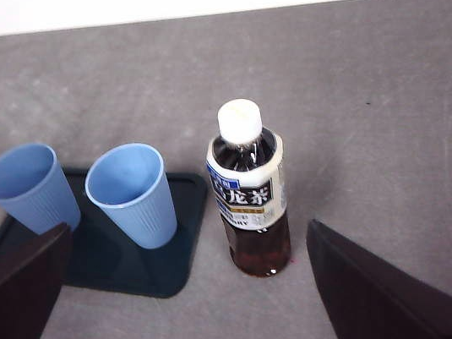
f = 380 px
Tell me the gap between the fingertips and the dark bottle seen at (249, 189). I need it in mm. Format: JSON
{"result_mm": 169}
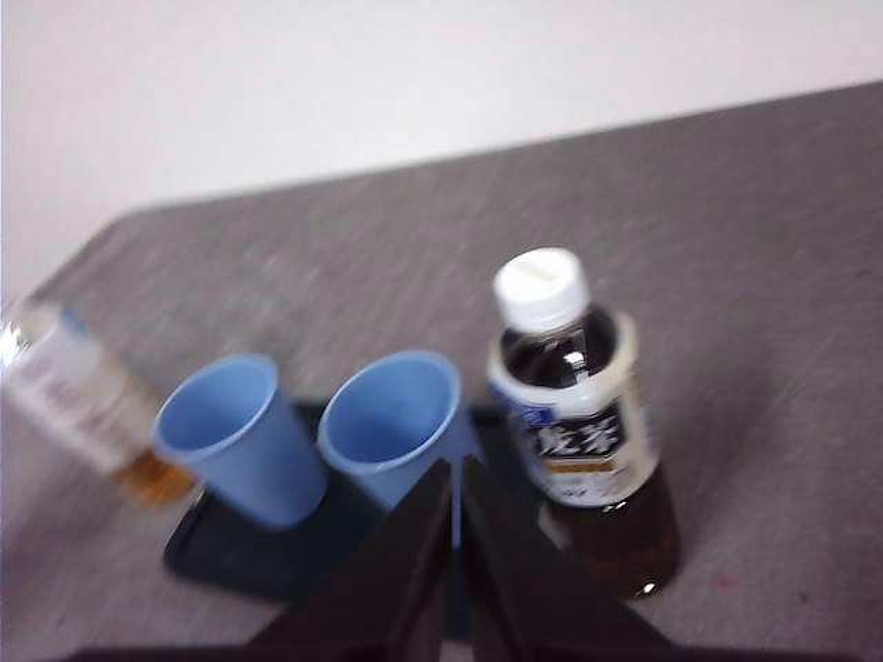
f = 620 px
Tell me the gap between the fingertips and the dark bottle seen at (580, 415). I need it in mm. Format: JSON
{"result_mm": 117}
